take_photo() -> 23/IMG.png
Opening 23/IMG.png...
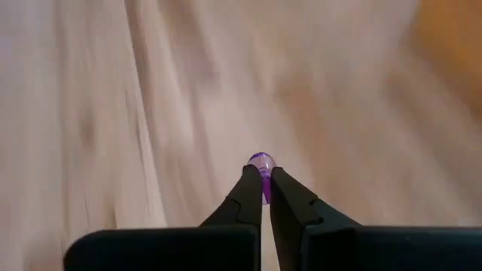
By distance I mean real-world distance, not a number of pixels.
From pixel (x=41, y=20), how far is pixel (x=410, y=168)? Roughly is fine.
52 centimetres
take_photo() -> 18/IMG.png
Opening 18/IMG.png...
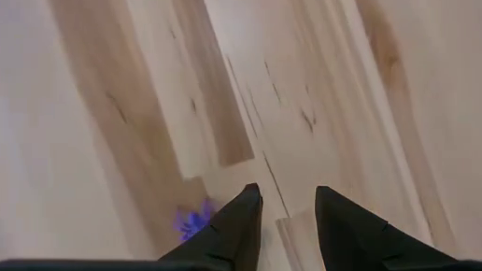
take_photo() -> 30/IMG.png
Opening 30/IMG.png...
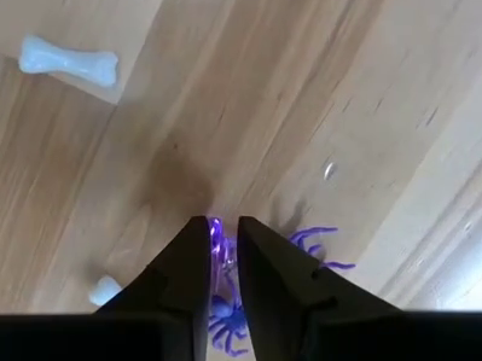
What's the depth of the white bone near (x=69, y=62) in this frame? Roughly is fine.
10 centimetres
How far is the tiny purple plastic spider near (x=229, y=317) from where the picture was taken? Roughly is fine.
13 centimetres
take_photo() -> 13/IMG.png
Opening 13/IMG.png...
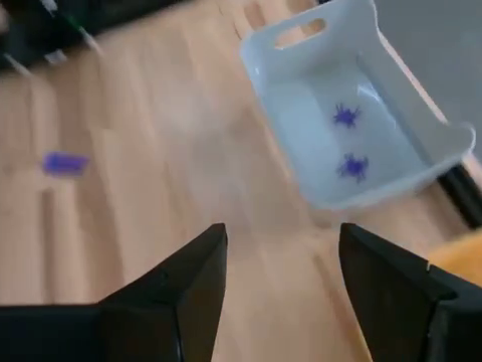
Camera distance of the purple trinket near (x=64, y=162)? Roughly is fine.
40 centimetres
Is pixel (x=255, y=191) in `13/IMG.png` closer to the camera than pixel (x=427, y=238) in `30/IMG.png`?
No
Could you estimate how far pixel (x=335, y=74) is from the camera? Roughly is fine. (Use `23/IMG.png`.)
25 centimetres
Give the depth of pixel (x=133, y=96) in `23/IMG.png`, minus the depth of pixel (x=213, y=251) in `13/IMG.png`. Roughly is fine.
20 centimetres
